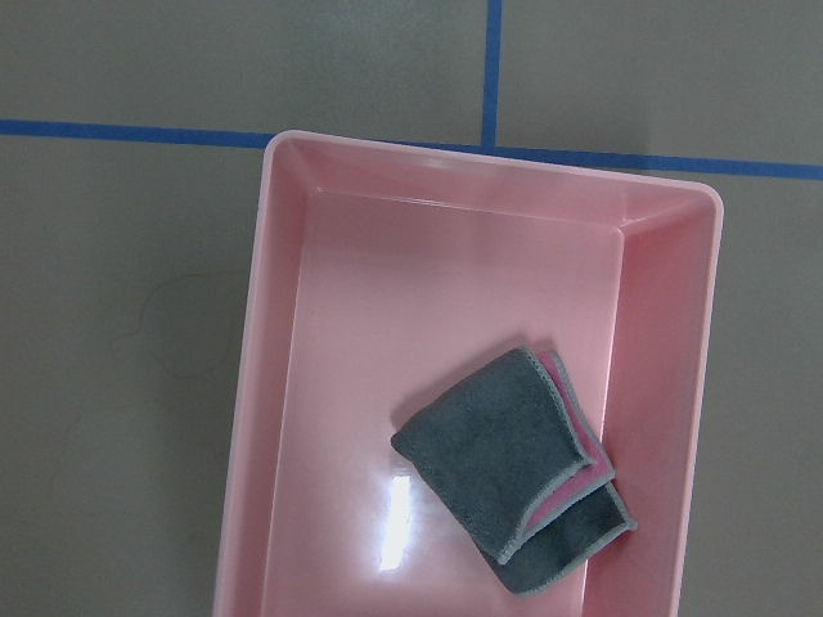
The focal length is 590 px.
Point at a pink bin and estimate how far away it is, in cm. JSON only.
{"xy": [662, 387], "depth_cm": 35.6}
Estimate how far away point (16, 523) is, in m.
0.400
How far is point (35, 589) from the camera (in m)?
0.401
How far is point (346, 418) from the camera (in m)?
0.410
